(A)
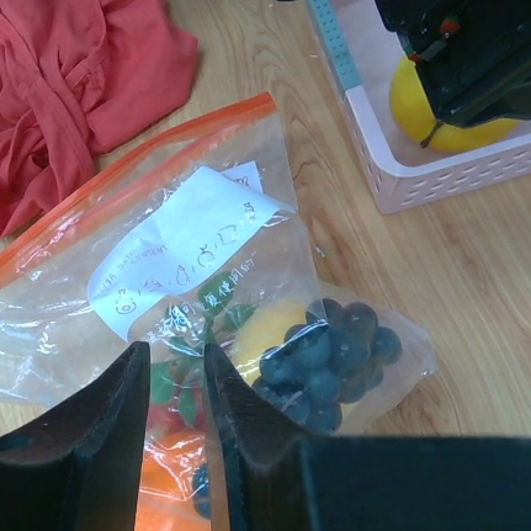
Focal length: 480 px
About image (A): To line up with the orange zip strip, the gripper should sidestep left.
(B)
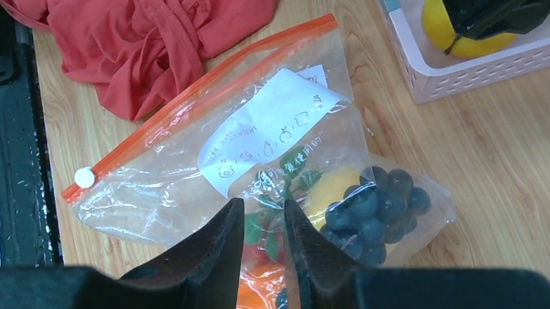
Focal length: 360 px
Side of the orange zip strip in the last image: left.
